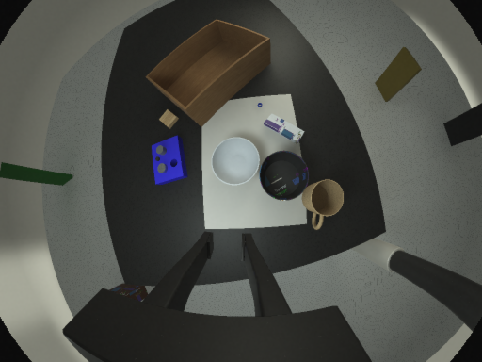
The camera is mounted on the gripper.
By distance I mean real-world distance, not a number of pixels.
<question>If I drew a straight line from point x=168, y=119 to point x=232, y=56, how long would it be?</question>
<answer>34.2 cm</answer>
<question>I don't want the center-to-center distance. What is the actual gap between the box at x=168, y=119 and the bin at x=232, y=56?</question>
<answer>2.9 cm</answer>
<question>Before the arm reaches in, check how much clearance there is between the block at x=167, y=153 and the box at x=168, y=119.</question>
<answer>5.1 cm</answer>
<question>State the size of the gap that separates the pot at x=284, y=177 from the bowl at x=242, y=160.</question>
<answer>0.8 cm</answer>
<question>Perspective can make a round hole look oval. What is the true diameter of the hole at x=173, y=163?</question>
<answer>2.5 cm</answer>
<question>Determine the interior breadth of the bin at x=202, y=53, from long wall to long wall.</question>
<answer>24.0 cm</answer>
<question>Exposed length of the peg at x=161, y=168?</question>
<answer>1.3 cm</answer>
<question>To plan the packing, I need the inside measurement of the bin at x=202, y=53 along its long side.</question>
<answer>33.0 cm</answer>
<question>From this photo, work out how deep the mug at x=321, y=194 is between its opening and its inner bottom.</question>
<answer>10.2 cm</answer>
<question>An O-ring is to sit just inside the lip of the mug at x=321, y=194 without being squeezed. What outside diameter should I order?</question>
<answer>7.9 cm</answer>
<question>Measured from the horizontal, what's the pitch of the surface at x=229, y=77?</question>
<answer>90°</answer>
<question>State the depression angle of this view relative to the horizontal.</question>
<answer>80°</answer>
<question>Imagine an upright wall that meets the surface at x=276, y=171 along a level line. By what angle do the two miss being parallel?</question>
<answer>90°</answer>
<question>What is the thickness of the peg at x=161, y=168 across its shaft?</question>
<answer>3.0 cm</answer>
